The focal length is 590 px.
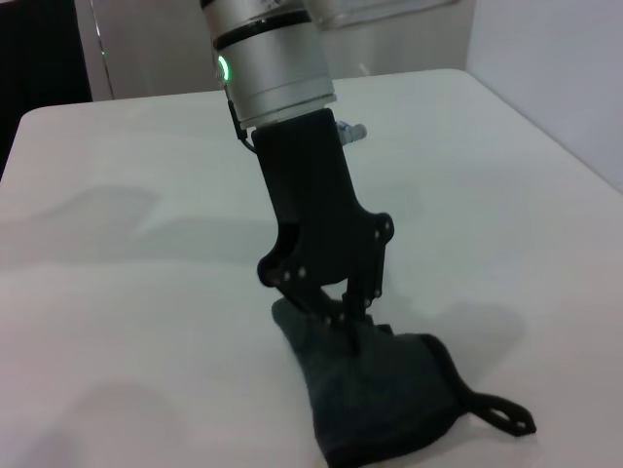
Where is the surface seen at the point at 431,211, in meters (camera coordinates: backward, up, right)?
(-0.563, 0.024, 0.108)

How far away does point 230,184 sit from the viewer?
60.0 centimetres

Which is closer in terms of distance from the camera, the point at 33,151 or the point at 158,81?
the point at 33,151

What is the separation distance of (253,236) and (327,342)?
0.566ft

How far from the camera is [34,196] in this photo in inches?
22.73

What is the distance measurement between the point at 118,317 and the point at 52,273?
0.272 ft

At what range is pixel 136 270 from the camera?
0.494m

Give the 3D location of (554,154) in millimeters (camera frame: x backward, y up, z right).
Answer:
(-644, 88, 256)

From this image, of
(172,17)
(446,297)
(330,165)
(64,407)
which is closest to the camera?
(330,165)

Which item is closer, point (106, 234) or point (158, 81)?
point (106, 234)

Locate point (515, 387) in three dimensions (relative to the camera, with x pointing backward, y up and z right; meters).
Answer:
(-0.402, -0.103, 0.133)

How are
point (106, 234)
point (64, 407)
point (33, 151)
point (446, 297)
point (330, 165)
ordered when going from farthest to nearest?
point (33, 151), point (106, 234), point (446, 297), point (64, 407), point (330, 165)

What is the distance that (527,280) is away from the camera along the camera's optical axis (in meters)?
0.487

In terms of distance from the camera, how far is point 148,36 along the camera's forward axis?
5.498 ft

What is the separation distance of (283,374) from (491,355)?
0.488ft

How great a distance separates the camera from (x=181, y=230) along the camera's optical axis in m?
0.538

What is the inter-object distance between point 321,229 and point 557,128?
1.454ft

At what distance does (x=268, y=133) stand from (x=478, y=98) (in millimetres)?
517

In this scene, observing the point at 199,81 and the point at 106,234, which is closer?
the point at 106,234

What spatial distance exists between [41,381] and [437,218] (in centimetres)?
35.4

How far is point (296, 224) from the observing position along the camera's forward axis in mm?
323

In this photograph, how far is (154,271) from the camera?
0.493m

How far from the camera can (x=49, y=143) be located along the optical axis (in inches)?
26.10
